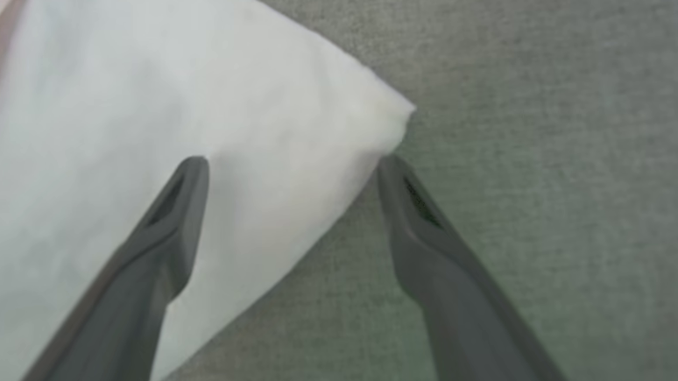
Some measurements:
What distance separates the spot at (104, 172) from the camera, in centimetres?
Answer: 10.9 cm.
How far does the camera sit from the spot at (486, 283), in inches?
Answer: 3.0 in.
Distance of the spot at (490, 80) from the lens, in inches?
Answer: 4.3 in.
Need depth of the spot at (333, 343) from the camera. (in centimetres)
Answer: 11.1 cm.
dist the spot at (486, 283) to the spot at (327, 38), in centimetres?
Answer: 7.1 cm.
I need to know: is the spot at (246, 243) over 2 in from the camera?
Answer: Yes.
